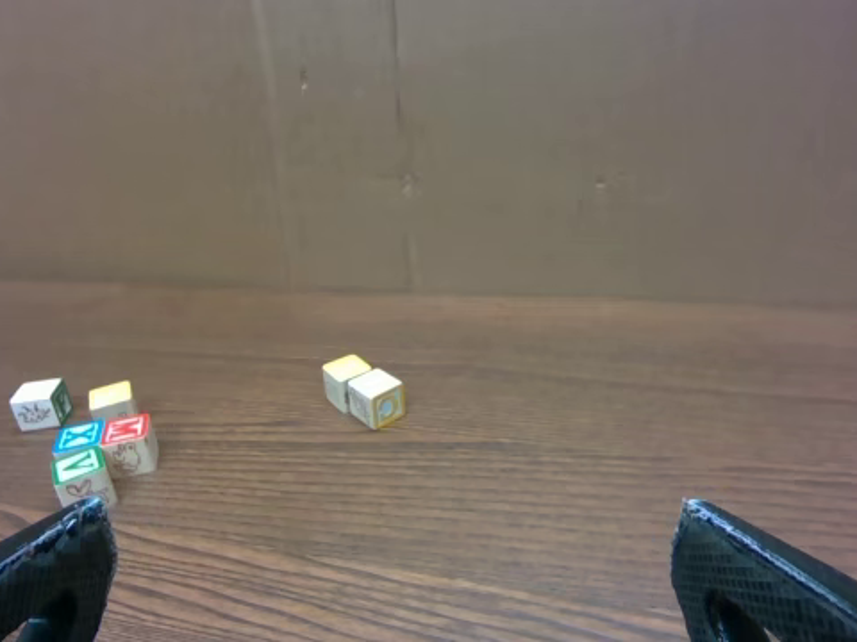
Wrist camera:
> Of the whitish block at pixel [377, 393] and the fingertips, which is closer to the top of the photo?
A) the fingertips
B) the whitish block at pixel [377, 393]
B)
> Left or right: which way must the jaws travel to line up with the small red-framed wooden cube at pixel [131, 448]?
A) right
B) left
B)
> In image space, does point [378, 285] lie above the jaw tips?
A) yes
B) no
A)
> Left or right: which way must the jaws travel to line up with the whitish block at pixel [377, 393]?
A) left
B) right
A)
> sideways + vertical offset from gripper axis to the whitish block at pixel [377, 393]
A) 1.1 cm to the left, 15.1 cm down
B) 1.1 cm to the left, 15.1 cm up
A)
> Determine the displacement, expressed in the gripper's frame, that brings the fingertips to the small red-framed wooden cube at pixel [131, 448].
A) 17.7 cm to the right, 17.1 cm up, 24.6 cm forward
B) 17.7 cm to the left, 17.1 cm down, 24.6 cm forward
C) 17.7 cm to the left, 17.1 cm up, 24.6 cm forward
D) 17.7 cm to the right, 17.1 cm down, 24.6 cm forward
B)
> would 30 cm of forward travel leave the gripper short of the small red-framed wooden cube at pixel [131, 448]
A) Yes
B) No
B)
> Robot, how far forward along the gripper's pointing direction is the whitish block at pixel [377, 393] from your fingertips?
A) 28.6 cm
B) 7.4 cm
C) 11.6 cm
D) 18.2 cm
A)
